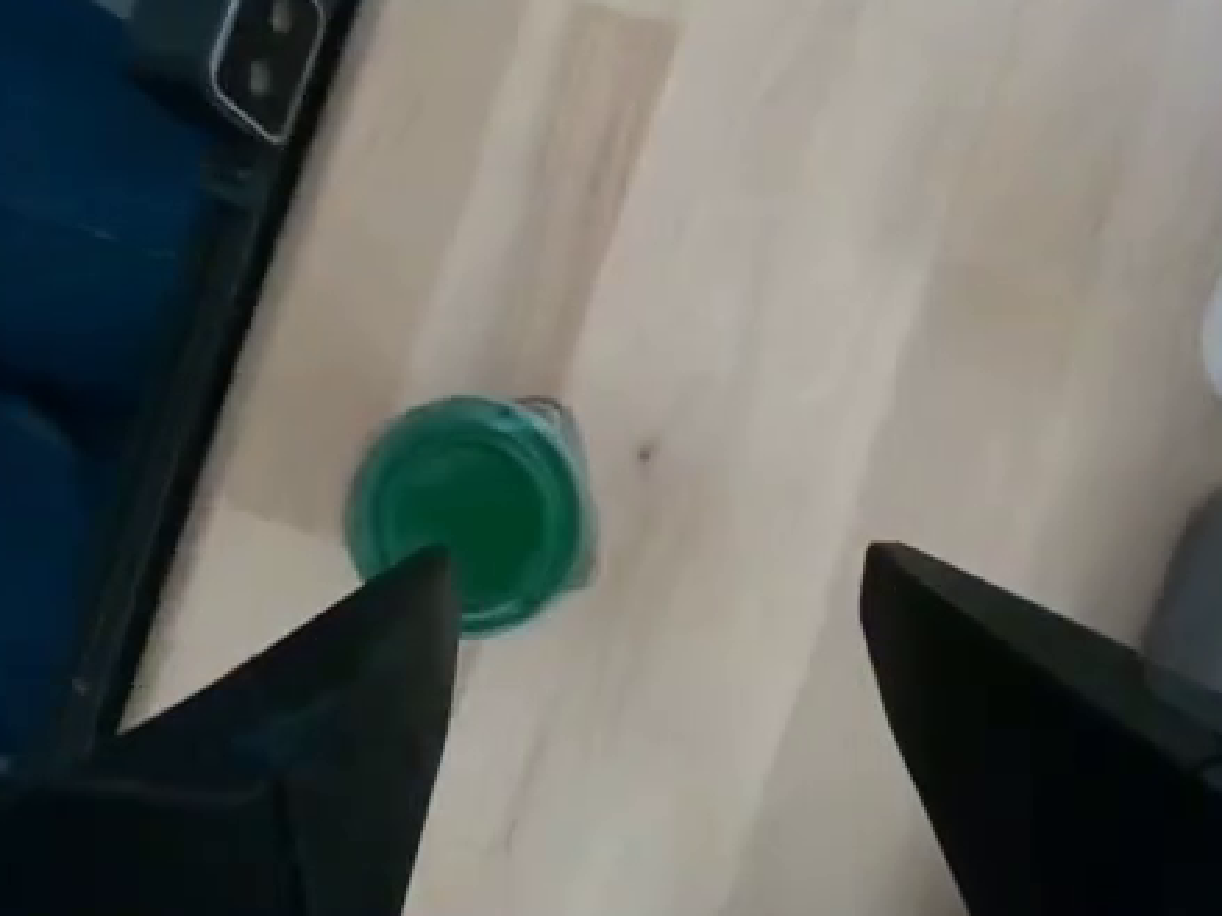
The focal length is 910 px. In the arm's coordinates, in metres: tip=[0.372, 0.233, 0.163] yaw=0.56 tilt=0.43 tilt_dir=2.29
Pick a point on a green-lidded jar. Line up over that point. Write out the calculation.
Green-lidded jar: at (471, 513)
Going straight down, the gripper lands at: (663, 528)
Offset right in the picture ≈ -0.036 m
Offset up in the picture ≈ 0.007 m
Picture right, in the arm's axes = (cos(yaw), sin(yaw)) = (cos(0.56), sin(0.56)) = (0.847, 0.531)
Picture up, in the arm's axes = (-sin(yaw), cos(yaw)) = (-0.531, 0.847)
Move = offset right · picture right + offset up · picture up = -0.036 · (0.847, 0.531) + 0.007 · (-0.531, 0.847) = (-0.034, -0.013) m
Target = tip + move = (0.372, 0.233) + (-0.034, -0.013) = (0.338, 0.220) m
Distance to move = √((-0.034)² + (-0.013)²) = 0.036 m
Lined up before the move (within 0.02 m)? 0.036 ≥ 0.02, so no
